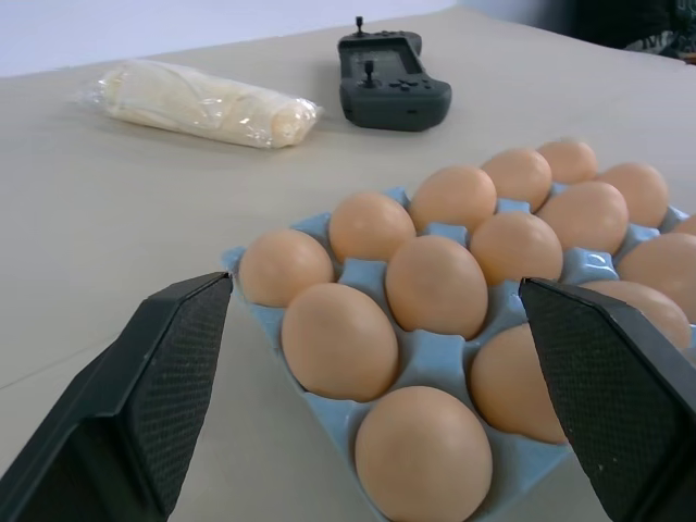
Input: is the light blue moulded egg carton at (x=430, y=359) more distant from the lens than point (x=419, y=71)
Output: no
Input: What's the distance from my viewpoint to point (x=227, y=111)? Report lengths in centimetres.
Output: about 33.0 centimetres
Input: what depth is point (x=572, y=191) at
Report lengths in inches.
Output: about 8.5 inches
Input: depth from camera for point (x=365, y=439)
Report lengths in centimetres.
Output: about 12.5 centimetres
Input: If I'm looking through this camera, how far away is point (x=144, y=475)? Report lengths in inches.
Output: about 2.4 inches
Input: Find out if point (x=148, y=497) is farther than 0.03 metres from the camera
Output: yes
